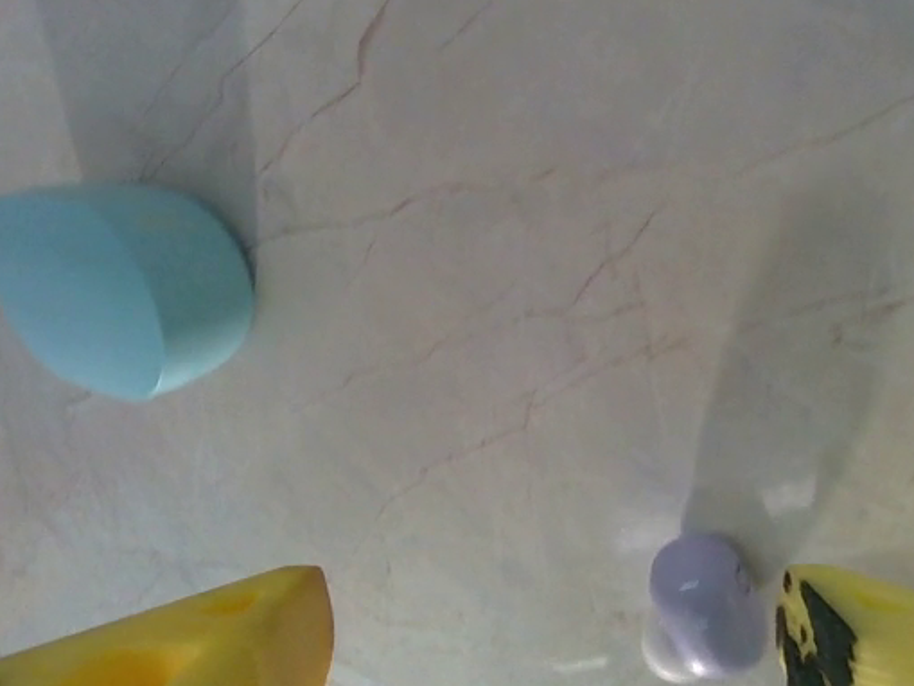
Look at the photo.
1. Distance-wise, which is closer to the fingertips: the light blue case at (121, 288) or the lavender earbud?
The lavender earbud.
